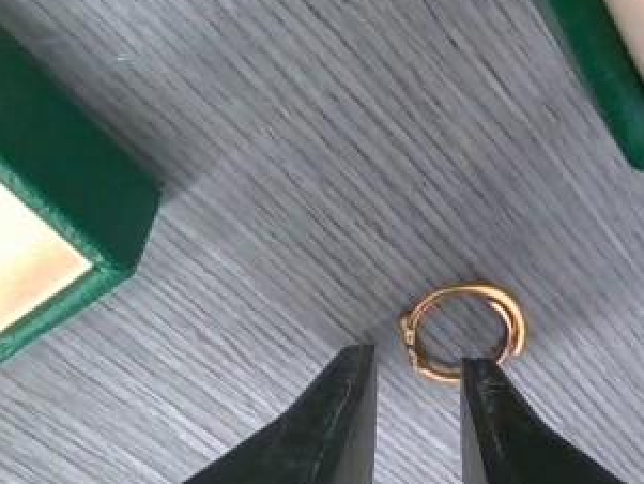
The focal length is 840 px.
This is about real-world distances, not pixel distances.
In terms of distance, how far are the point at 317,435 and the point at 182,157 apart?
0.05m

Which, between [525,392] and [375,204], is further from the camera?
[525,392]

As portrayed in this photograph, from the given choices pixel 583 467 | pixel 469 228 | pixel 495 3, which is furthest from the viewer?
pixel 469 228

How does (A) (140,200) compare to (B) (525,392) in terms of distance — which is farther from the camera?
(B) (525,392)

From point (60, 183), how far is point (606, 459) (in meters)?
0.12

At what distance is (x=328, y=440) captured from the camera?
0.10 m

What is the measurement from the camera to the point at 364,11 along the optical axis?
4.67 inches

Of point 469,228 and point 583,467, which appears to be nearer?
point 583,467

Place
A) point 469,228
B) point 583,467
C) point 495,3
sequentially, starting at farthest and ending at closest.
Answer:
1. point 469,228
2. point 495,3
3. point 583,467

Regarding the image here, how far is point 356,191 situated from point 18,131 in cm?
4.9

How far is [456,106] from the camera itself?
12.6 cm

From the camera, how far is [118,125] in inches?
5.09

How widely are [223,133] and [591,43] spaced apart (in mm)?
76

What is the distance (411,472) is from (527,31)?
9.3 cm

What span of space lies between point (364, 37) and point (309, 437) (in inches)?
2.23

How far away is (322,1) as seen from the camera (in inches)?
4.65

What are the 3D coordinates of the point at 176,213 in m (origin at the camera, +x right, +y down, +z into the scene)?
(-0.023, -0.004, 0.137)

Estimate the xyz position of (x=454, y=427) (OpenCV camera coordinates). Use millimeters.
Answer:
(26, 36, 162)

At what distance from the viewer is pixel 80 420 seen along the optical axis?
162 mm

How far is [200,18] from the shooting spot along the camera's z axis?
0.395 feet

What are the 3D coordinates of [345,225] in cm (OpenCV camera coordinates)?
(0.4, -0.3, 13.8)

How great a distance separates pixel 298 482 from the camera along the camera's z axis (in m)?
0.09

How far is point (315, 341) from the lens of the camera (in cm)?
15.1
